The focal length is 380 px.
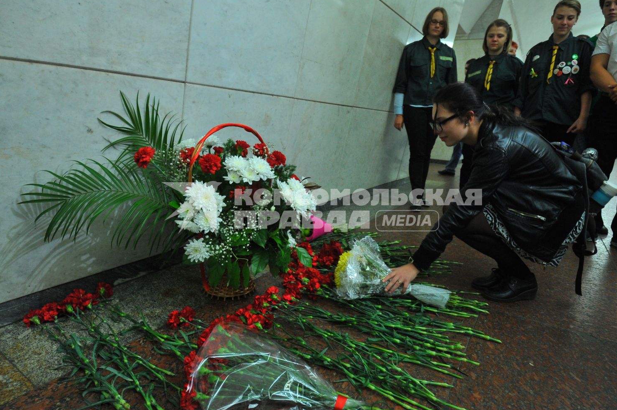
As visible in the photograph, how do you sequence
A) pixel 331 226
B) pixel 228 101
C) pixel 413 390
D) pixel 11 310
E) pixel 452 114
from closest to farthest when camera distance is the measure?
pixel 413 390 → pixel 11 310 → pixel 452 114 → pixel 228 101 → pixel 331 226

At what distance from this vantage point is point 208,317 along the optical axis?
5.22 feet

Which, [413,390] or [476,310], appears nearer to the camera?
[413,390]

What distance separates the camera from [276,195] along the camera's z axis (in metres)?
1.56

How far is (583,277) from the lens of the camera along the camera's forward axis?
93.9 inches

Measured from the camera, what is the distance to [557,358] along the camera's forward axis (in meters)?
1.51

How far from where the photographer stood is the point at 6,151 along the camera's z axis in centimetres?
135

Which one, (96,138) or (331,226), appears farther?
(331,226)

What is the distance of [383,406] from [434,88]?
3.15 meters

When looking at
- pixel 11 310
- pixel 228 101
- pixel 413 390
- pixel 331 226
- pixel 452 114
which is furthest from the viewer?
pixel 331 226

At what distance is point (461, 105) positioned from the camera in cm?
176

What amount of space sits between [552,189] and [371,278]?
949 mm

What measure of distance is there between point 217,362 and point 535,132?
5.71ft

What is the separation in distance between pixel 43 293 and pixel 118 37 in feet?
3.49

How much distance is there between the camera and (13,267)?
4.77 feet

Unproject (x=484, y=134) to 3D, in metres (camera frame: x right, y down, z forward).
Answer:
(0.82, -0.33, 1.77)

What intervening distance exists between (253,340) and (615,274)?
99.9 inches

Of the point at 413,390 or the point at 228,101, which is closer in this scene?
the point at 413,390

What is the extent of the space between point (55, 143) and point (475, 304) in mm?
1937

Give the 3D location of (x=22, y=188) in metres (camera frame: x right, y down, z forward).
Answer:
(-1.03, -0.06, 1.42)

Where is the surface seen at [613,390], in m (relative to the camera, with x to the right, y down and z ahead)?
(1.09, 0.66, 1.33)

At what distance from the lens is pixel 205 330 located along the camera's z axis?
127cm

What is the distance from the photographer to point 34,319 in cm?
141
